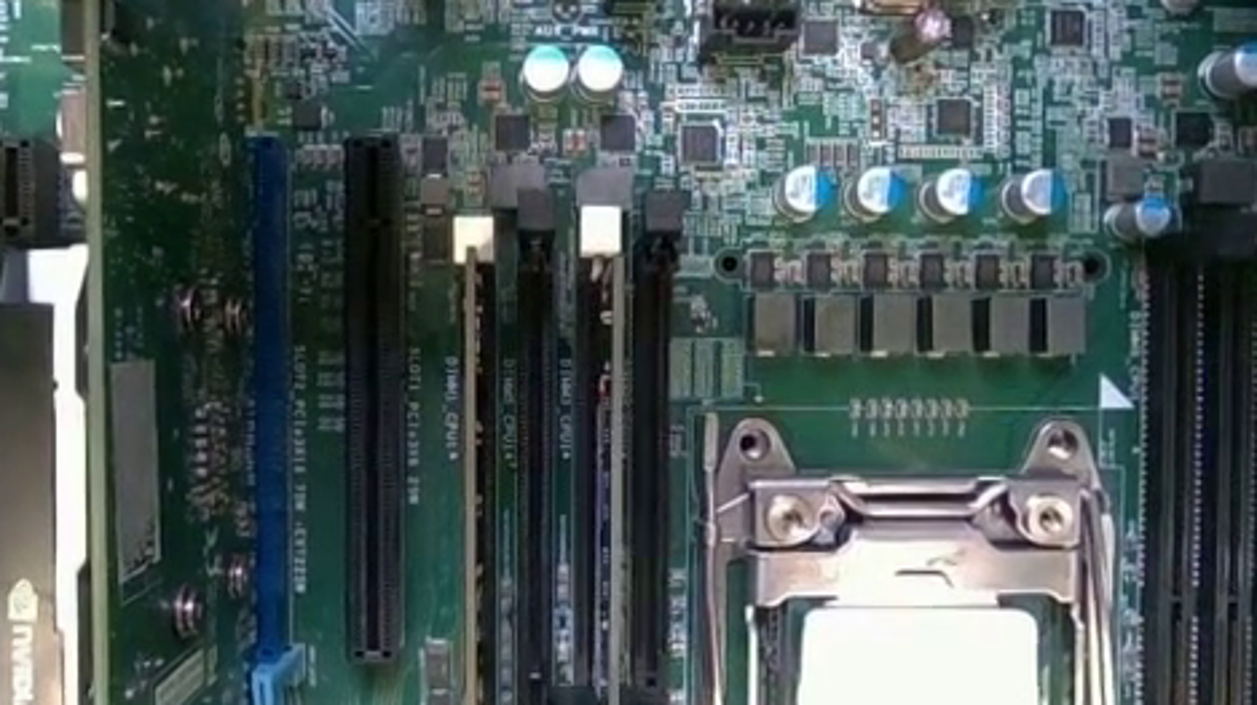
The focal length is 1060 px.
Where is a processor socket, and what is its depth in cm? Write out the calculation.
Position in the image: (909, 682)
Edges: (751, 647), (1112, 650)
Span in pixels = sqrt((1112 - 751)^2 + (650 - 647)^2) = 361 px
Physical span ≈ 6.6 cm
Depth = focal length * physical span / span in pixels = 1060 * 6.6 / 361 = 19.4 cm
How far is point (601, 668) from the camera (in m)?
0.185
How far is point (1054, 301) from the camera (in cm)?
18.5
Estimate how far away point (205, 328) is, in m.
0.151
